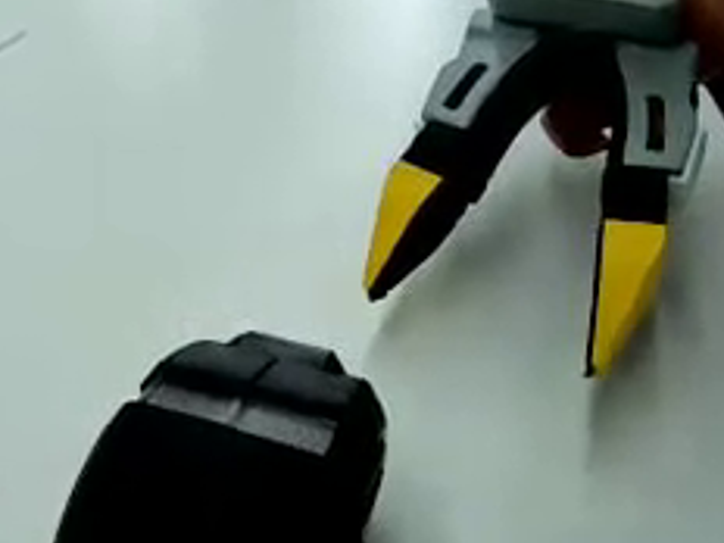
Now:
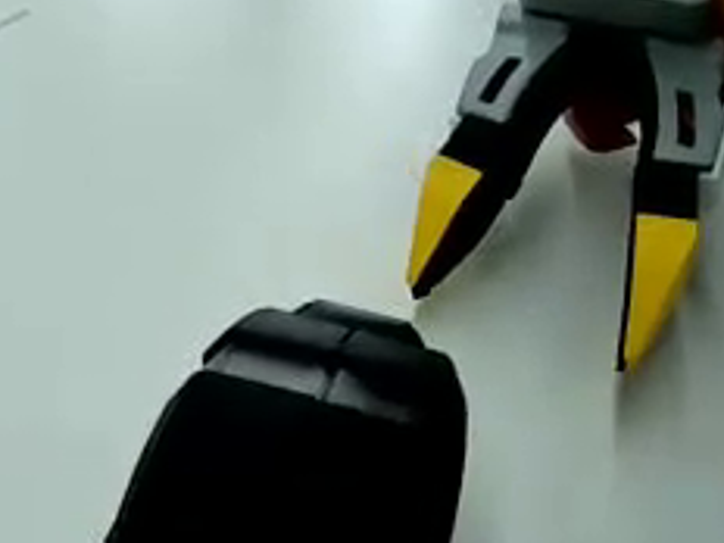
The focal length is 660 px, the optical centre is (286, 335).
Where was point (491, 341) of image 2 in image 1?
[458, 345]
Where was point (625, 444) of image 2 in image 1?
[598, 449]
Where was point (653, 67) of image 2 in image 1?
[623, 71]
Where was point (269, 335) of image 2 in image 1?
[198, 368]
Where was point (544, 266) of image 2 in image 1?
[519, 274]
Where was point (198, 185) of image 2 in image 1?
[181, 203]
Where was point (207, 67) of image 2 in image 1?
[195, 85]
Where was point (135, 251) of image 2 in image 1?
[120, 269]
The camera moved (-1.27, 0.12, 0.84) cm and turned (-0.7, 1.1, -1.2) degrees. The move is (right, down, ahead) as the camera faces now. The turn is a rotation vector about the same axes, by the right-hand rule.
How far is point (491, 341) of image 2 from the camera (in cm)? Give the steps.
In image 1: (458, 345)
Lens distortion: too large to triangulate
Estimated depth ~ 21.4 cm
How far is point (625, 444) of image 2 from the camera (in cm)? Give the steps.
In image 1: (598, 449)
Lens distortion: too large to triangulate
Estimated depth ~ 18.4 cm
